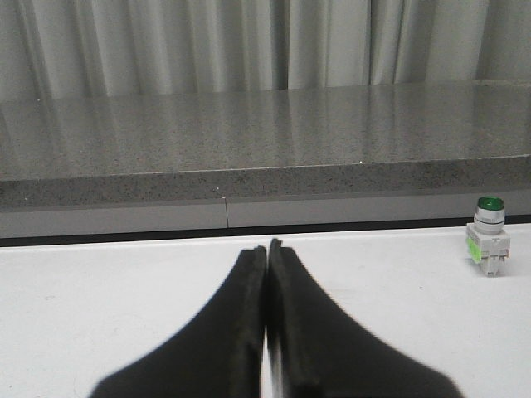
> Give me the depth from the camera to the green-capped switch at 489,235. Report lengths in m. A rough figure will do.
I'd say 0.42 m.
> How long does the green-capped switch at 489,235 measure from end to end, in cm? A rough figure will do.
Approximately 8 cm.
